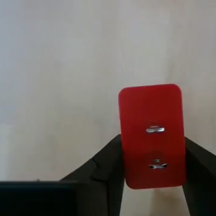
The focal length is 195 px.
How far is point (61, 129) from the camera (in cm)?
17.9
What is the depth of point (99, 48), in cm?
17.4
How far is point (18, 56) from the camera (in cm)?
18.4
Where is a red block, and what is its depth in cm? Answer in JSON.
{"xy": [152, 135], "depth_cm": 8.2}
